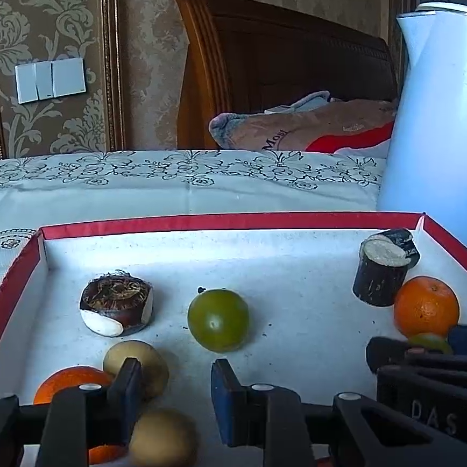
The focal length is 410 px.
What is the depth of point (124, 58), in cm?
97.7
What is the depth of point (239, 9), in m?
1.111
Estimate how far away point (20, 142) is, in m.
0.845
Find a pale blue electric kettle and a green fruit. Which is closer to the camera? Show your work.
Pale blue electric kettle: at (456, 165), depth ≈ 28.6 cm
Green fruit: at (217, 316), depth ≈ 20.6 cm
Compare the depths: 20.6 < 28.6
Closer to the camera: green fruit
